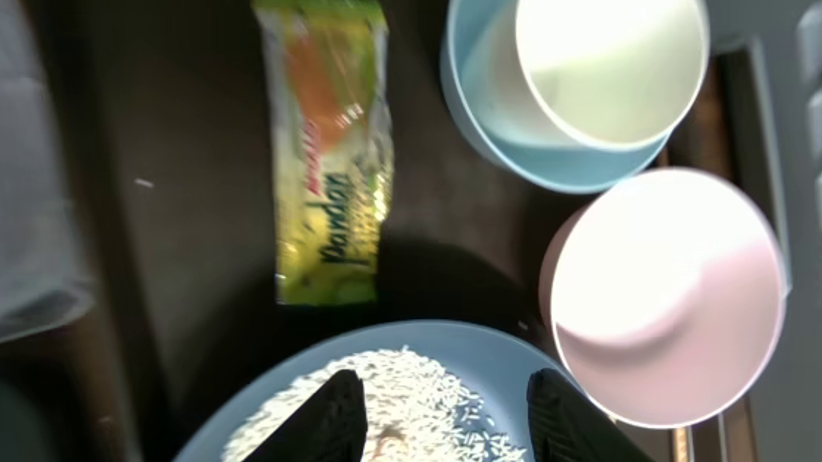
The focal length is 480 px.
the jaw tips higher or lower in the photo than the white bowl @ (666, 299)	lower
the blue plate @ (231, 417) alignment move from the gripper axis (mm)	84 left, 82 down
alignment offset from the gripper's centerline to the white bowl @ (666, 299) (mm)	128 right, 84 down
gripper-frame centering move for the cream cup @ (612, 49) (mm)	68 right, 52 up
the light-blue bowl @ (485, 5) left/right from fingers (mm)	19 right
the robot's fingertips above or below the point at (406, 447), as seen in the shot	above
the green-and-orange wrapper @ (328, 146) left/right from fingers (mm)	48 left
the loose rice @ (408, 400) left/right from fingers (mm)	16 left
